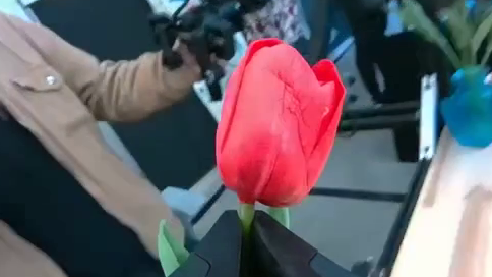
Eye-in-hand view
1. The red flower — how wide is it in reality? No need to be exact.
3 cm.
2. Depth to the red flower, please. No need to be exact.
8 cm.
